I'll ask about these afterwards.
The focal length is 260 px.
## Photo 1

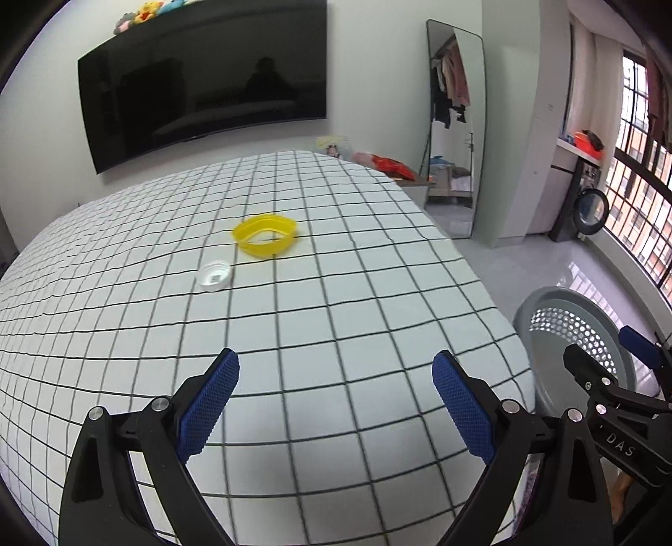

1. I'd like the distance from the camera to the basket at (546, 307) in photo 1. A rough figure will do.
302mm.
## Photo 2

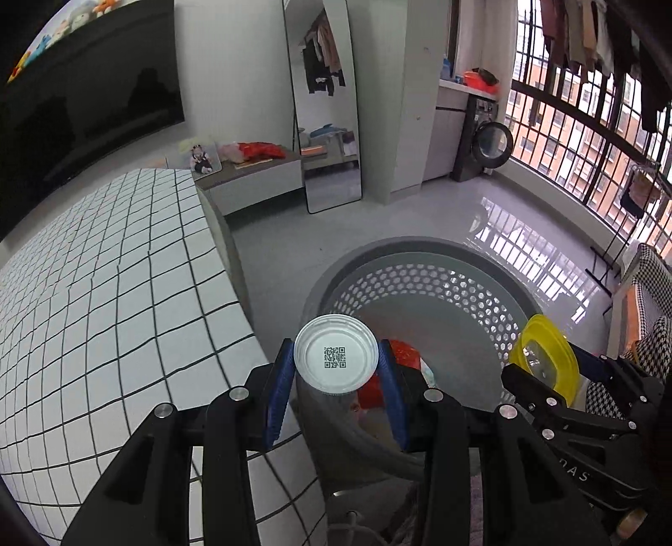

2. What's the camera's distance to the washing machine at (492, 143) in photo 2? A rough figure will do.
1844mm.
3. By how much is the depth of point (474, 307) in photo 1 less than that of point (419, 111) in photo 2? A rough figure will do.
1052mm.
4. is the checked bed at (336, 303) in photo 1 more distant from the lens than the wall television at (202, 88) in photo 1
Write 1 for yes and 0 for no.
0
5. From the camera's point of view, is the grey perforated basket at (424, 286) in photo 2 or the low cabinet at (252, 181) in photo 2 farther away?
The low cabinet.
